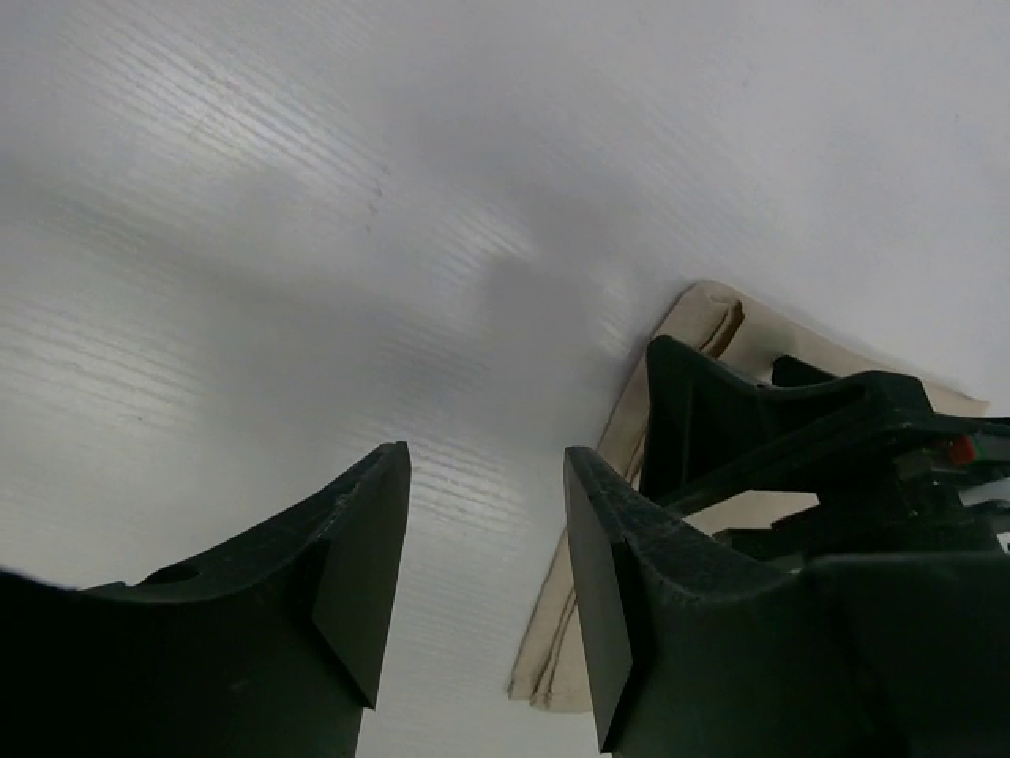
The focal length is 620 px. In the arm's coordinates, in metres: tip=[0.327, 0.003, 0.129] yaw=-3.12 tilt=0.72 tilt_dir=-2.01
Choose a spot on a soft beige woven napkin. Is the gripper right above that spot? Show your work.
Soft beige woven napkin: pixel (717, 319)
Spot straight below the gripper: (392, 358)
Error right in the picture ≈ 0.150 m
Error up in the picture ≈ 0.010 m
Picture right, in the arm's axes = (cos(yaw), sin(yaw)) = (cos(-3.12), sin(-3.12)) = (-1.000, -0.022)
Picture up, in the arm's axes = (-sin(yaw), cos(yaw)) = (0.022, -1.000)
Move = error right × picture right + error up × picture up = 0.150 × (-1.000, -0.022) + 0.010 × (0.022, -1.000) = (-0.150, -0.013) m
Goal = tip + move = (0.327, 0.003) + (-0.150, -0.013) = (0.177, -0.010) m
Distance to move = √((-0.150)² + (-0.013)²) = 0.151 m
Lined up (within 0.02 m)? 0.151 ≥ 0.02, so no
